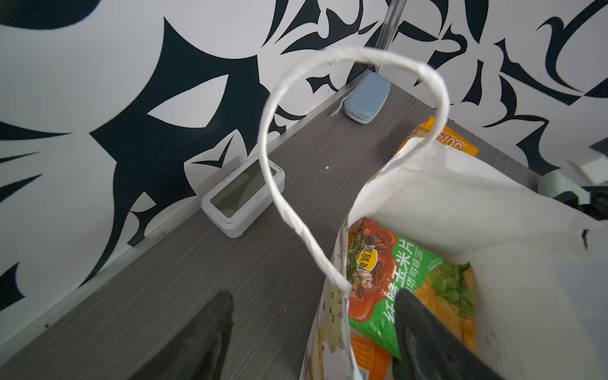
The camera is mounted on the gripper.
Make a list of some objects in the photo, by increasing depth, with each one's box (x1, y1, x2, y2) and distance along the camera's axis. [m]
white paper bag: [258, 48, 608, 380], 0.190 m
green snack bag: [346, 218, 477, 358], 0.224 m
white digital clock: [201, 155, 285, 238], 0.339 m
blue zipper case: [344, 72, 391, 124], 0.540 m

